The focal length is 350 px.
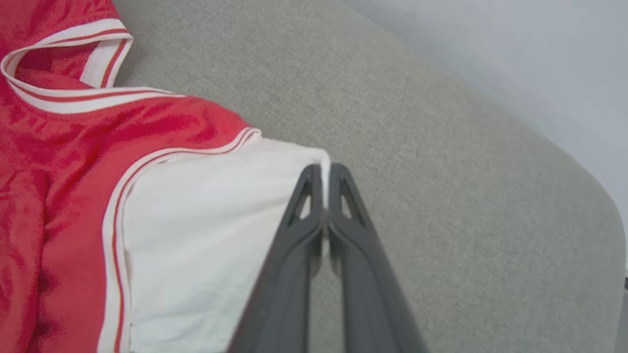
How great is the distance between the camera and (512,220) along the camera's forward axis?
30.4cm

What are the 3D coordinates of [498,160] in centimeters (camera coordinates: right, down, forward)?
(17.9, -1.5, 32.3)

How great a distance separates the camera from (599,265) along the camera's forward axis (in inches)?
12.61

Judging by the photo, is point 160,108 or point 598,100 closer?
point 160,108

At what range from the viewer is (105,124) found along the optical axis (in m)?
0.221

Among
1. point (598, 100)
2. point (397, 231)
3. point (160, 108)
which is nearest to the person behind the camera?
point (160, 108)

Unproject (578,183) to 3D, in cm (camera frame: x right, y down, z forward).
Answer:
(28.1, 0.8, 35.1)

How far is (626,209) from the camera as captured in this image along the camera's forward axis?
542 mm

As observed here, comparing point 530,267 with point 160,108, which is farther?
point 530,267

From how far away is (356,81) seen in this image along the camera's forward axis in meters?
0.311

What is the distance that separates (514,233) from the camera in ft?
0.989

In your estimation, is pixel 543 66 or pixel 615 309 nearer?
pixel 615 309

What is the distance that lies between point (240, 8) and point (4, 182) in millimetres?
227

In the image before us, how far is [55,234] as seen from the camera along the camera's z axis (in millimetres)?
210

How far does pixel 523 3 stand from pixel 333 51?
257mm

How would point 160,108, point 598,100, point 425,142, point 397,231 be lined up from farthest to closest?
point 598,100
point 425,142
point 397,231
point 160,108

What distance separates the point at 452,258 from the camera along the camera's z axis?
0.279 m

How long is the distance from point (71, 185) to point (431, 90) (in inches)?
12.21

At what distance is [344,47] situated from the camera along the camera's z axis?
1.065 ft

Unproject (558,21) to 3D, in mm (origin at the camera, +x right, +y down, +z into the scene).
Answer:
(290, -183, 378)

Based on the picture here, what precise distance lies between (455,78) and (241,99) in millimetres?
226

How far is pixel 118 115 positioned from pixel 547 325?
0.370m

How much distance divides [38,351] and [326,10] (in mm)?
352
